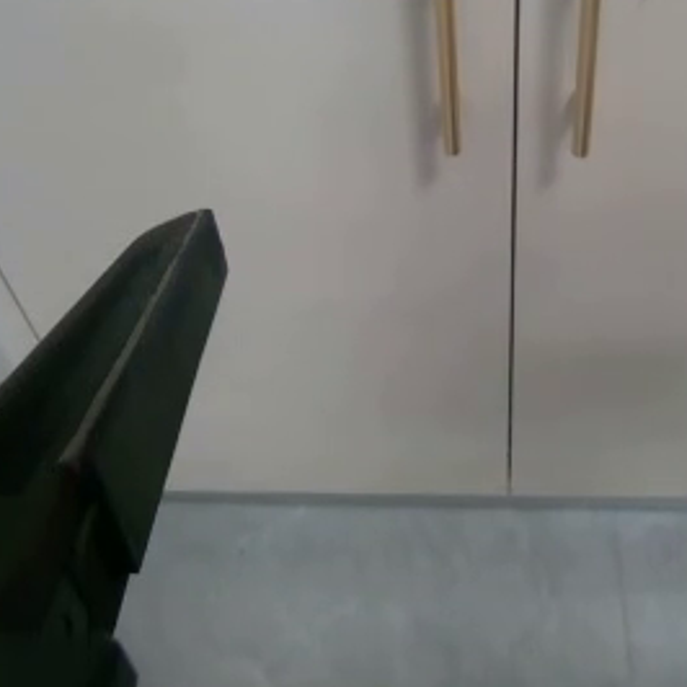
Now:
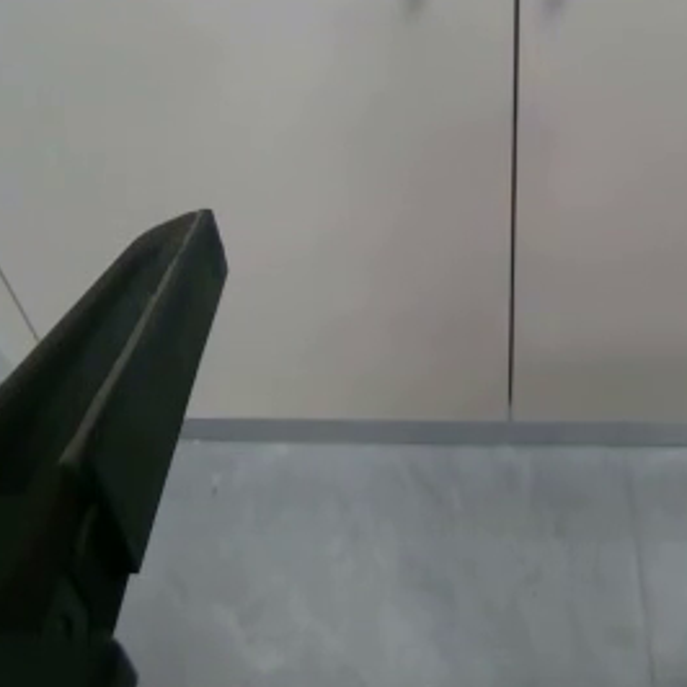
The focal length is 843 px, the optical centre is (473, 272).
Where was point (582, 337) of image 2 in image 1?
[573, 427]
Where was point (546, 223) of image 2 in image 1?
[540, 340]
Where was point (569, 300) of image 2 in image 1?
[561, 399]
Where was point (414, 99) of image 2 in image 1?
[426, 247]
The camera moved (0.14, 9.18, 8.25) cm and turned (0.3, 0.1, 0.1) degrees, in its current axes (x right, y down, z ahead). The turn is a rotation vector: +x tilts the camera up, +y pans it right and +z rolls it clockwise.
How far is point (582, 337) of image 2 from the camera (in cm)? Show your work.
Same point in image 1: (573, 427)
Lens distortion: small
Without the rotation = (573, 427) rotated by (-0.3, -0.1, -0.1) degrees = (572, 431)
Parallax in y = 431 − 337 = 94 px
Pixels from centre = 431 − 272 = 159 px
Depth = (focal length × move down − pixels from centre × move ahead) ÷ parallax = (843 × 9.18 − 159 × 8.25) ÷ 94 = (7738.74 − 1311.75) ÷ 94 = 6426.99 ÷ 94 = 68.4 cm
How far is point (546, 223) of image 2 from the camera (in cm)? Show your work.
Same point in image 1: (540, 340)
Lens distortion: small
Without the rotation = (540, 340) rotated by (-0.3, -0.1, -0.1) degrees = (539, 344)
Parallax in y = 344 − 223 = 121 px
Pixels from centre = 344 − 272 = 72 px
Depth = (focal length × move down − pixels from centre × move ahead) ÷ parallax = (843 × 9.18 − 72 × 8.25) ÷ 121 = (7738.74 − 594) ÷ 121 = 7144.74 ÷ 121 = 59.0 cm
